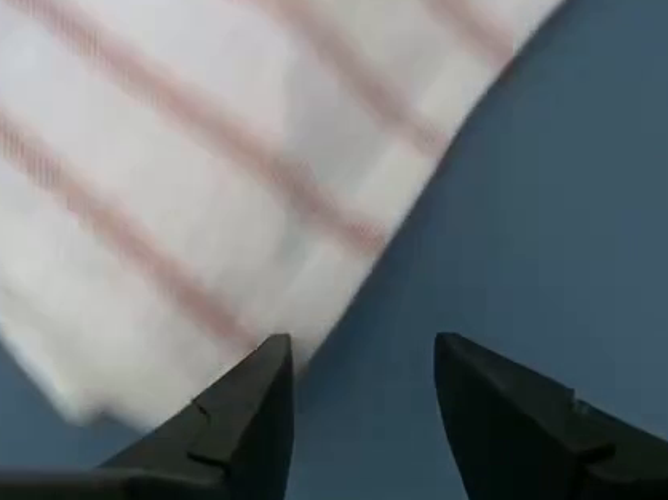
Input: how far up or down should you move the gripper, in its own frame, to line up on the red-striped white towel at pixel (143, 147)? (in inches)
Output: up by 1.6 inches
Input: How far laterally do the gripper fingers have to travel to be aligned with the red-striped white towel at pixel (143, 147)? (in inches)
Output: left by 2.1 inches
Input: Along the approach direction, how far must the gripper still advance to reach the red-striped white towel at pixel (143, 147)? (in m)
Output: 0.036 meters
